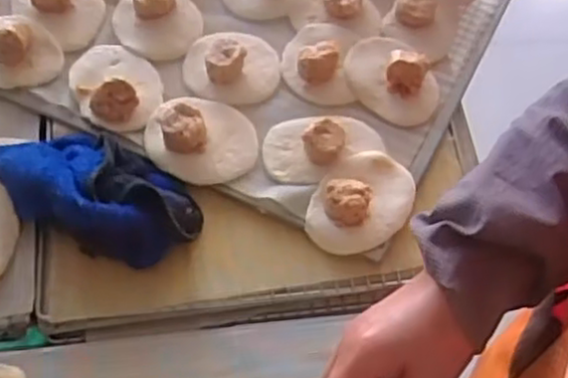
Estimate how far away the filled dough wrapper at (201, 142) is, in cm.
67.3
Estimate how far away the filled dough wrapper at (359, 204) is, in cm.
65.0
